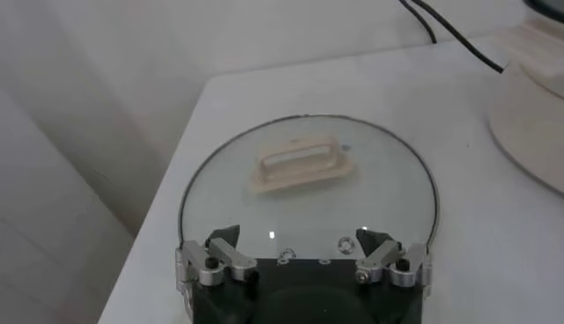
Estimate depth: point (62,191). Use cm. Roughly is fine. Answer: ~56 centimeters
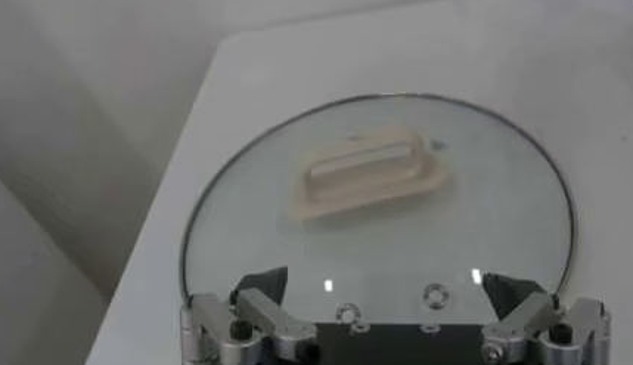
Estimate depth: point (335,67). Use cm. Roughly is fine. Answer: ~51 centimeters
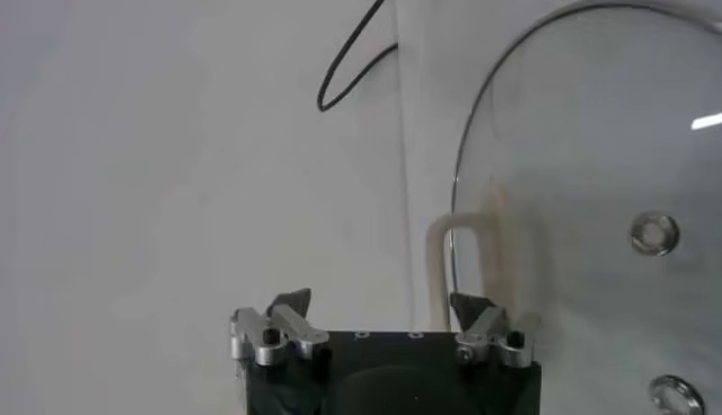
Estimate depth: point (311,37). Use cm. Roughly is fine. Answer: ~53 centimeters
